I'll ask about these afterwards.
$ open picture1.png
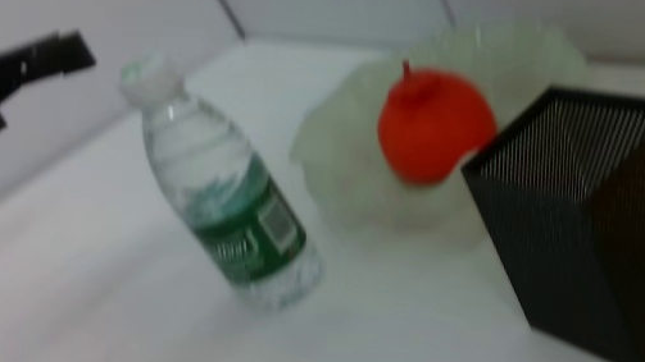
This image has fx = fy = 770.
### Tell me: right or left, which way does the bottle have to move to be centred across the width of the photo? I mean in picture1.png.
right

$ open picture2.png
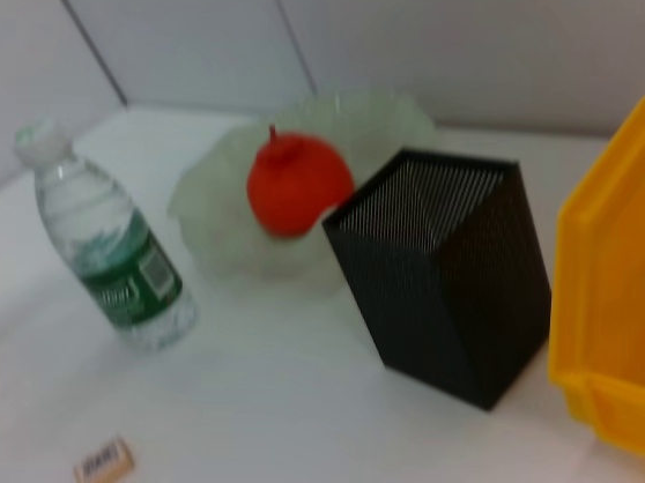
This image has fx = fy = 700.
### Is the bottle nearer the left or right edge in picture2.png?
left

